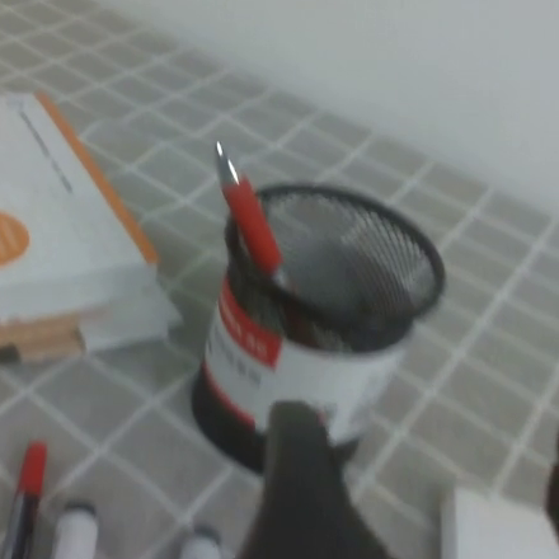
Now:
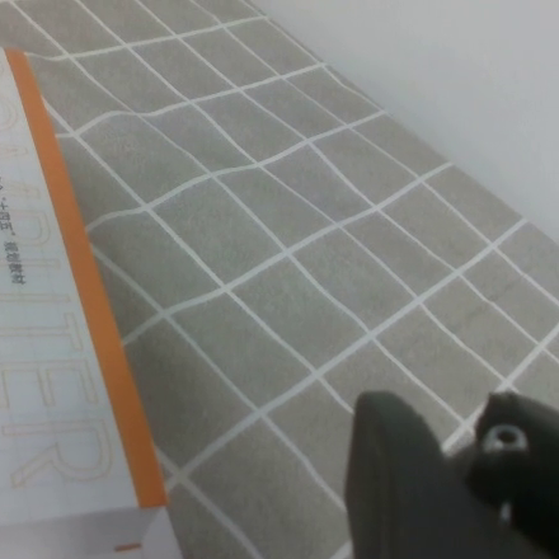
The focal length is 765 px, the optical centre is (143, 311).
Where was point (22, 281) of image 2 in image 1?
[72, 192]
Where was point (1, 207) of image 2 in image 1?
[53, 163]
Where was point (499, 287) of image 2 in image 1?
[359, 174]
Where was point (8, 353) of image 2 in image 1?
[73, 217]
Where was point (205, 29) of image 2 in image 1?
[148, 64]
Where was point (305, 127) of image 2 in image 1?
[223, 106]
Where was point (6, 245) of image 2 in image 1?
[61, 178]
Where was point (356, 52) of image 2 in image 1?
[251, 56]
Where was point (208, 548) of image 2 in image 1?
[192, 306]
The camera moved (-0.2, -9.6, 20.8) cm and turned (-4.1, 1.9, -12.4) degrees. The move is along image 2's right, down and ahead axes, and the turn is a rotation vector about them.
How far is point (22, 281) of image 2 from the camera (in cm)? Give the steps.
Match in image 1: (72, 192)
Lens distortion: small
With the camera's turn undone = (72, 192) rotated by (4.1, -1.9, 12.4) degrees = (79, 120)
Shift in y = 120 - 281 = -161 px
Pixels from centre = 120 - 311 = -191 px
Depth = (focal length * move down - pixels from centre * move ahead) / shift = (765 * (-9.6) - (-191) * 20.8) / (-161) = (-7344 - (-3972.8)) / (-161) = -3371.2 / (-161) = 20.9 cm
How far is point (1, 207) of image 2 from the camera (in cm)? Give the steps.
Match in image 1: (53, 163)
Lens distortion: small
With the camera's turn undone = (53, 163) rotated by (4.1, -1.9, 12.4) degrees = (66, 86)
Shift in y = 86 - 207 = -121 px
Pixels from centre = 86 - 311 = -225 px
Depth = (focal length * move down - pixels from centre * move ahead) / shift = (765 * (-9.6) - (-225) * 20.8) / (-121) = (-7344 - (-4680)) / (-121) = -2664 / (-121) = 22.0 cm
